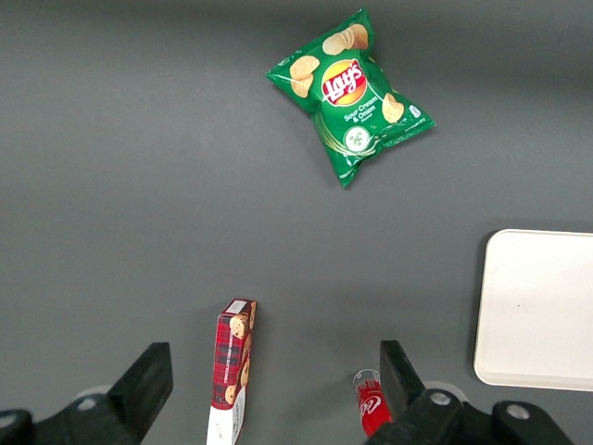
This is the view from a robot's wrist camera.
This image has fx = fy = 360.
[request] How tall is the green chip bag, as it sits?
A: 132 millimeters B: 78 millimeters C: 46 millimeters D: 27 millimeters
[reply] B
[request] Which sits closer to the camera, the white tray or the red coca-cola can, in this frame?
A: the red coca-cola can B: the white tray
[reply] A
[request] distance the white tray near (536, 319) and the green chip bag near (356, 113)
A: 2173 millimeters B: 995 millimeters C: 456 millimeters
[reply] C
